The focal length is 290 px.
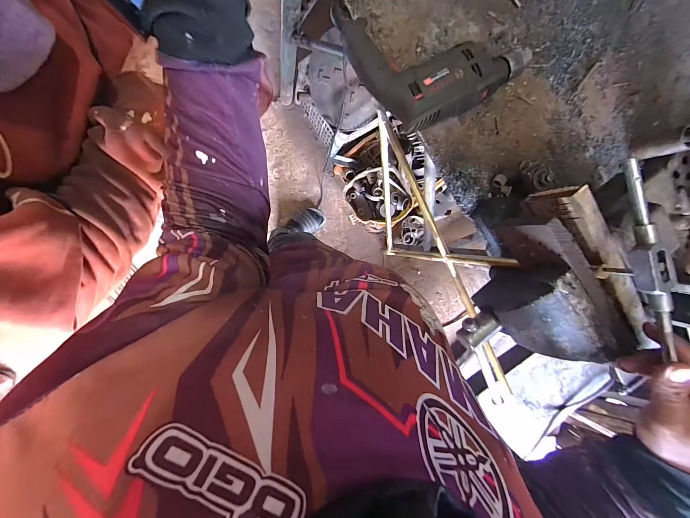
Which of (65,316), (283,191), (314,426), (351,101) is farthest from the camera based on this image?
(283,191)

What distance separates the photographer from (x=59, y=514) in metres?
0.097

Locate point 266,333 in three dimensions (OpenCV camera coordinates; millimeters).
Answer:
(-49, 47, 183)

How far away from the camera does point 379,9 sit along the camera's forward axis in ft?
1.468

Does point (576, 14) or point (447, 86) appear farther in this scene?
point (576, 14)

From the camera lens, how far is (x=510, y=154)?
1.690 ft

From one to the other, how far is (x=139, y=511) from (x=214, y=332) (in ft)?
0.258

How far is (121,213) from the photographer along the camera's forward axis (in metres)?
0.275

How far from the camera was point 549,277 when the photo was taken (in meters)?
0.313

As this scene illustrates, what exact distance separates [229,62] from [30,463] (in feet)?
0.832

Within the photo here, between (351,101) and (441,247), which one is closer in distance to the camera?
(441,247)

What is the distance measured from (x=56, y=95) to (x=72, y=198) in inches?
3.76

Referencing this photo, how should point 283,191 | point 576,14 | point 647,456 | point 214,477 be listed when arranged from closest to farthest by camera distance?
1. point 214,477
2. point 647,456
3. point 576,14
4. point 283,191

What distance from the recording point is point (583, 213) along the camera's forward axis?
11.73 inches

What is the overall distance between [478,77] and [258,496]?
52.3cm

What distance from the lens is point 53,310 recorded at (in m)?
0.211

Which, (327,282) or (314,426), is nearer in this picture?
(314,426)

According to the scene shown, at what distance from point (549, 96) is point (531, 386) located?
3.759 ft

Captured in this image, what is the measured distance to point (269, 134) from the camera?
4.099 ft

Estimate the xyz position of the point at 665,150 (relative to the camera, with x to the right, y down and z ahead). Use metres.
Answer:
(0.558, -0.189, 0.507)

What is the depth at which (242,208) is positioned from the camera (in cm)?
28.2

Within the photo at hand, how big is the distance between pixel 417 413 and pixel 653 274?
0.813ft

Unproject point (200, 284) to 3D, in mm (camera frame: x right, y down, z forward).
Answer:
(-100, 17, 202)
